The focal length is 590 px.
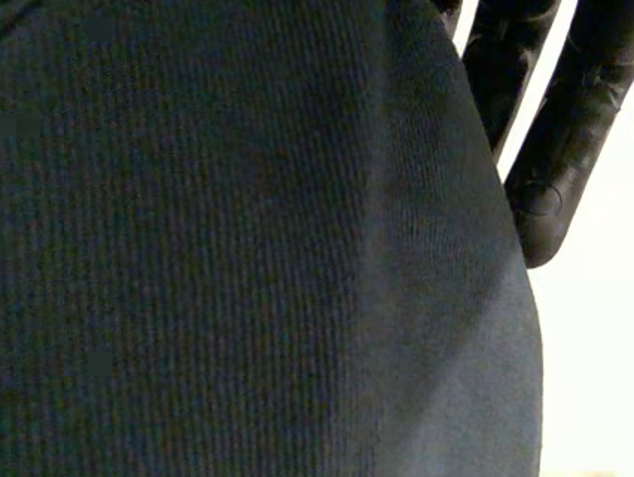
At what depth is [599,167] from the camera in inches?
18.72

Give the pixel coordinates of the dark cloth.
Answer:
(170, 316)

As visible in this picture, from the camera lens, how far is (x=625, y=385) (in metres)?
0.437

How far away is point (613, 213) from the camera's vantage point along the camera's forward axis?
466mm

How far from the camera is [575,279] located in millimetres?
458

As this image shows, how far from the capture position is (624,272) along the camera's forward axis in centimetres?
45.6
